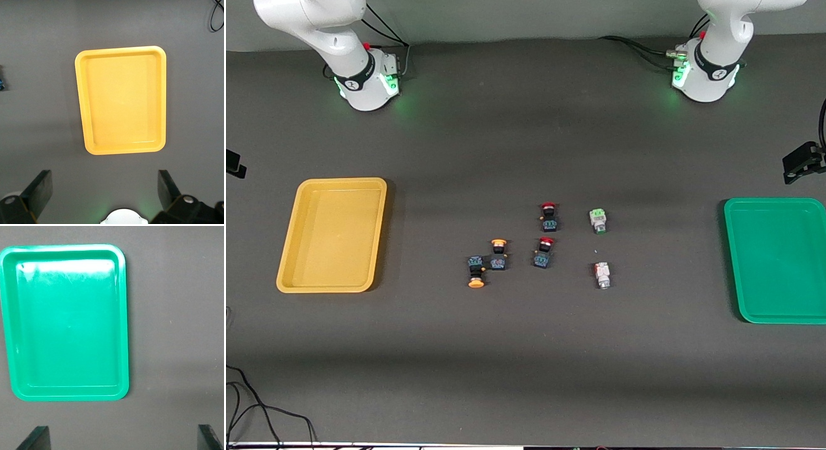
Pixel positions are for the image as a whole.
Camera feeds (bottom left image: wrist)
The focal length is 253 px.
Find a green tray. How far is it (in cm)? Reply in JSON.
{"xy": [64, 321], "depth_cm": 55.8}
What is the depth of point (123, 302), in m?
0.519
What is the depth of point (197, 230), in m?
0.518
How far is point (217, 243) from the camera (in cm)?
52.3
